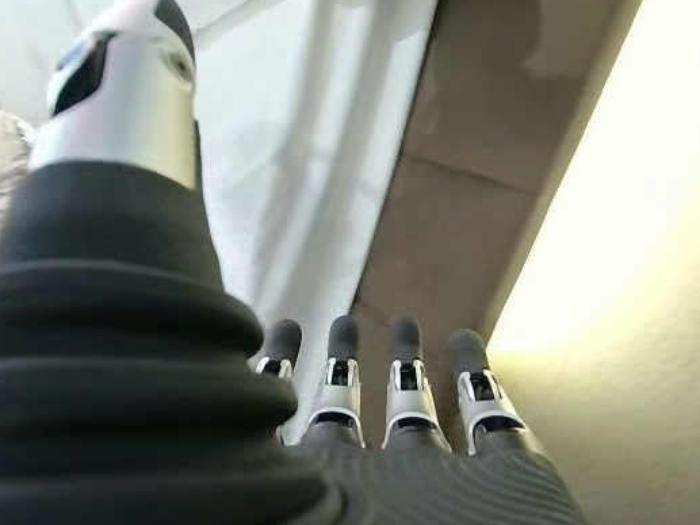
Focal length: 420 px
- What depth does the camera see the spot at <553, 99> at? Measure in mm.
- 447 millimeters.
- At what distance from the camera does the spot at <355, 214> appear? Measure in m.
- 0.563 meters.
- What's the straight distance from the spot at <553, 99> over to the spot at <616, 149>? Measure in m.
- 0.200 meters.
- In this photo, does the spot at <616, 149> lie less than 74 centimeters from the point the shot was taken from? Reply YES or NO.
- YES.
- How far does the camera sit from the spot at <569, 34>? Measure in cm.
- 43.2 centimeters.
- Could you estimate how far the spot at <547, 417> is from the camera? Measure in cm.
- 63.5 centimeters.
